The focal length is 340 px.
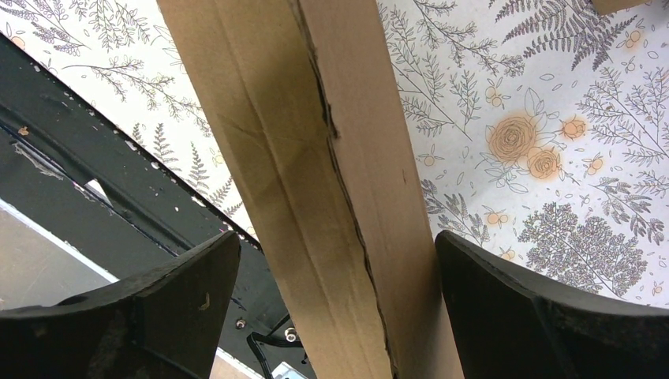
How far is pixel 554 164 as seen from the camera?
0.315 metres

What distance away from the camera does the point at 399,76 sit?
0.934 ft

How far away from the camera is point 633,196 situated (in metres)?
0.329

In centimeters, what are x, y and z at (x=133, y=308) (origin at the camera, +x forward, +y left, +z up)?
(7.3, 4.4, -2.5)

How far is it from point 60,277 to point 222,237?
1.018ft

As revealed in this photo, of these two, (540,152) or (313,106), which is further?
(540,152)

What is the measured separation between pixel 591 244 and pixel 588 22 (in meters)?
0.210

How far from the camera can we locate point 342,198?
93 mm

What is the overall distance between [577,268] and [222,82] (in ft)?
1.304

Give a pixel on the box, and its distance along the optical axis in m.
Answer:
(315, 157), 0.095 m

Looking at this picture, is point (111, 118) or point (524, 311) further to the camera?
point (111, 118)

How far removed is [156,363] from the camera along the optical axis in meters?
0.082

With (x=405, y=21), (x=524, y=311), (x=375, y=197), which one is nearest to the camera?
(x=524, y=311)

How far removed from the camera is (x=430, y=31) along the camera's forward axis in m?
0.274

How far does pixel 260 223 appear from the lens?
0.366 feet

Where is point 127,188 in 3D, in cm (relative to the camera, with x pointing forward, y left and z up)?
(30.6, 19.0, 0.5)

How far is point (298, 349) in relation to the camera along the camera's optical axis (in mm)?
364

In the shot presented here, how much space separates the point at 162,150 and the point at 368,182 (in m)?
0.257
